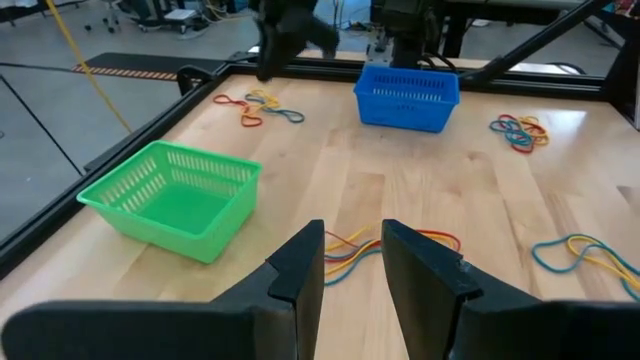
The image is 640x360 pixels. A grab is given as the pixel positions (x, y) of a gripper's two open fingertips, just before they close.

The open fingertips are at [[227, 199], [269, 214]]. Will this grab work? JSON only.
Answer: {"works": true}

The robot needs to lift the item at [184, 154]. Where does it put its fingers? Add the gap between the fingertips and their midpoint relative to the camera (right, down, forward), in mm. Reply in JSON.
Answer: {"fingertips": [[137, 257], [168, 223]], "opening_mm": 43, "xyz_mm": [-162, 54, 308]}

